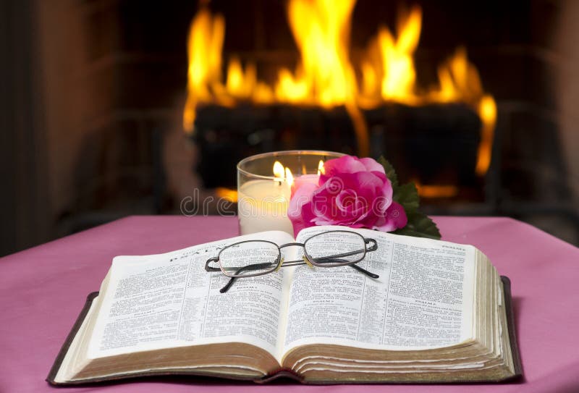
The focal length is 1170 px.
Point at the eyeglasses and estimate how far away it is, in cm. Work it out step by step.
Pixel: (312, 257)
Edges: (205, 265), (377, 245)
Span in the image = sqrt((377 - 205)**2 + (265 - 245)**2) = 173 px
Actual span ~ 13.7 cm
Distance = focal length * actual span / span in the image = 1170 * 13.7 / 173 = 92.7 cm
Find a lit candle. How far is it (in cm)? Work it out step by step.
Pixel: (265, 203)
Edges: (247, 233), (286, 168)
Span in the image = sqrt((286 - 247)**2 + (233 - 168)**2) = 76 px
Actual span ~ 6.8 cm
Distance = focal length * actual span / span in the image = 1170 * 6.8 / 76 = 104.7 cm
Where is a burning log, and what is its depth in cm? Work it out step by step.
Pixel: (332, 129)
Edges: (195, 133), (480, 140)
Span in the image = sqrt((480 - 195)**2 + (140 - 133)**2) = 285 px
Actual span ~ 47.7 cm
Distance = focal length * actual span / span in the image = 1170 * 47.7 / 285 = 195.8 cm
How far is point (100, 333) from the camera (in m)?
0.872
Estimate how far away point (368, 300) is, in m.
0.877
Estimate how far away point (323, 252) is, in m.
0.919
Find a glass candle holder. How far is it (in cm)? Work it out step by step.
Pixel: (274, 187)
Edges: (239, 231), (310, 150)
Span in the image = sqrt((310 - 239)**2 + (231 - 150)**2) = 108 px
Actual span ~ 9.7 cm
Distance = focal length * actual span / span in the image = 1170 * 9.7 / 108 = 105.1 cm
